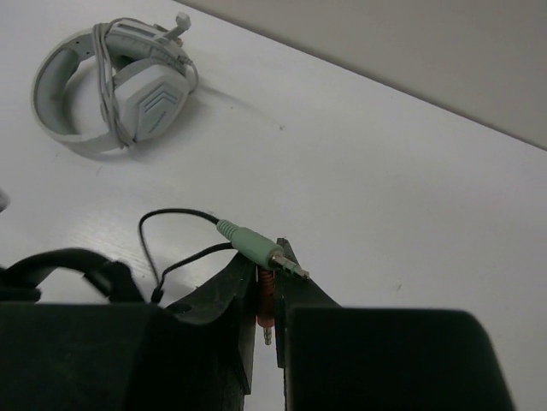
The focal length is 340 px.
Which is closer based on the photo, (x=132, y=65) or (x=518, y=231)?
(x=132, y=65)

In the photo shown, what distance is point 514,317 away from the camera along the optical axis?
44.3cm

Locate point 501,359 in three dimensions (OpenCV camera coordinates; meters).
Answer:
(0.282, 0.200, 0.424)

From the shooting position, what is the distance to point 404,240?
1.519 ft

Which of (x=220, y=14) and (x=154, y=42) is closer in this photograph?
(x=154, y=42)

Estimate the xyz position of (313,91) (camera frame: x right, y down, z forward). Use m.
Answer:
(0.050, -0.175, 0.525)

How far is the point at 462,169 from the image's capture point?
50.4cm

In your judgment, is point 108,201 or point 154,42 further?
point 108,201

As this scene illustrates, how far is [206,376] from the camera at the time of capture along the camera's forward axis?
0.052 meters

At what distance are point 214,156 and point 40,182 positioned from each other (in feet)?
0.769

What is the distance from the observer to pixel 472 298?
1.463ft

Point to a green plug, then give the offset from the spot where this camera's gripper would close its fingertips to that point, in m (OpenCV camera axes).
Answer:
(250, 242), offset (-0.005, -0.005, -0.028)

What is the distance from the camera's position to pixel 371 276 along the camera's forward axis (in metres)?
0.444

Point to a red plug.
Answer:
(266, 301)

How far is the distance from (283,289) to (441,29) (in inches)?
18.03

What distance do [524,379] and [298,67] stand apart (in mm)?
535

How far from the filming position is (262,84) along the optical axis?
52.1cm

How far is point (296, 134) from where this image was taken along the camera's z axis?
49.9cm

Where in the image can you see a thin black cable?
[175,211]

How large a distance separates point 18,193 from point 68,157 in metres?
0.077
